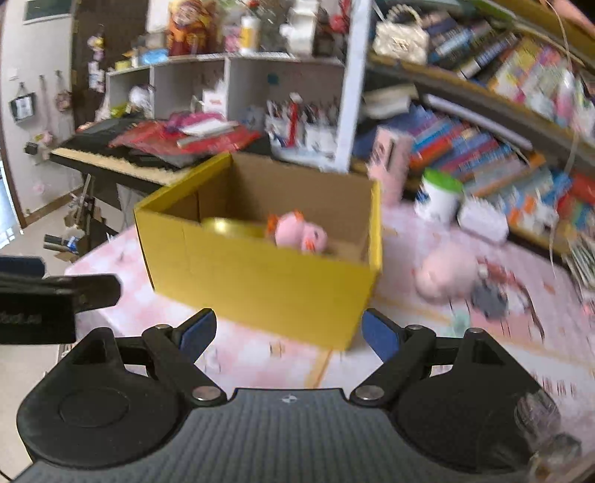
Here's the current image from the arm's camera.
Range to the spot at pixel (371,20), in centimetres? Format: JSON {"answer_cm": 45.6}
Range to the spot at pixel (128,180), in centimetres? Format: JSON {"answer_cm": 60.2}
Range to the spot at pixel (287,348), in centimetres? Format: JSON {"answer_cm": 27.3}
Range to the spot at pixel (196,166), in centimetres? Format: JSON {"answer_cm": 59.5}
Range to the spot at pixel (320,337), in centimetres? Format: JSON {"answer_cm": 26.4}
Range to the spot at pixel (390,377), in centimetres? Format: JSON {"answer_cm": 6.3}
